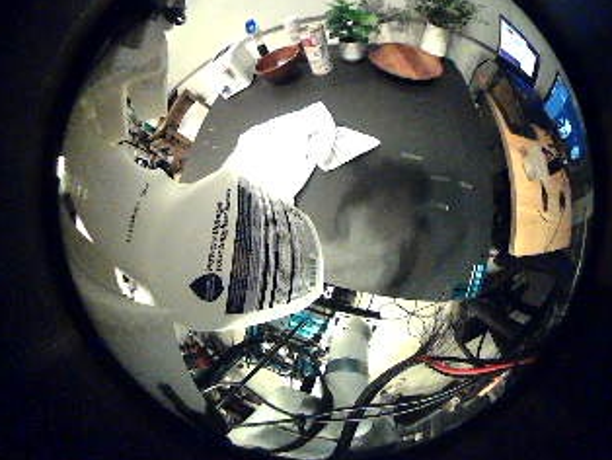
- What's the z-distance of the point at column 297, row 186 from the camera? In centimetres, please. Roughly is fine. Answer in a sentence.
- The photo places the point at column 297, row 186 at a depth of 33 cm.
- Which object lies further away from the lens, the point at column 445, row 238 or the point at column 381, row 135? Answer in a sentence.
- Between the point at column 381, row 135 and the point at column 445, row 238, the one that lies farther from the camera is the point at column 381, row 135.
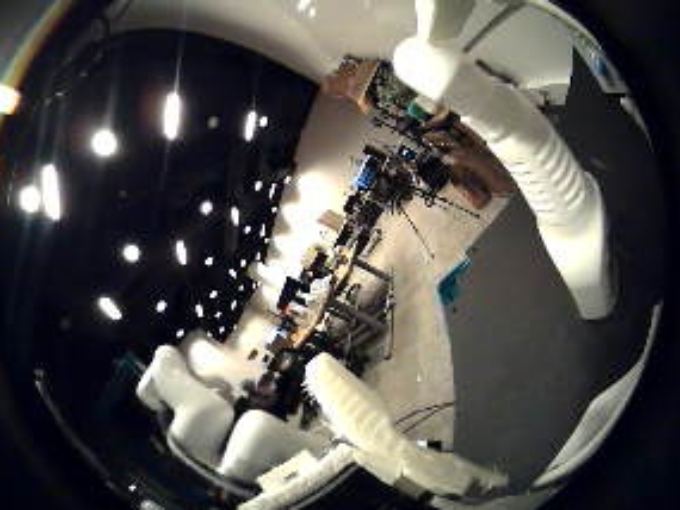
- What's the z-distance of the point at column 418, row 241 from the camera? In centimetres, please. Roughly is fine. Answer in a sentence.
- The photo places the point at column 418, row 241 at a depth of 233 cm.
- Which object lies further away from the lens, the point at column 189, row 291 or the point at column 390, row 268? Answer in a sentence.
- Between the point at column 390, row 268 and the point at column 189, row 291, the one that lies farther from the camera is the point at column 189, row 291.
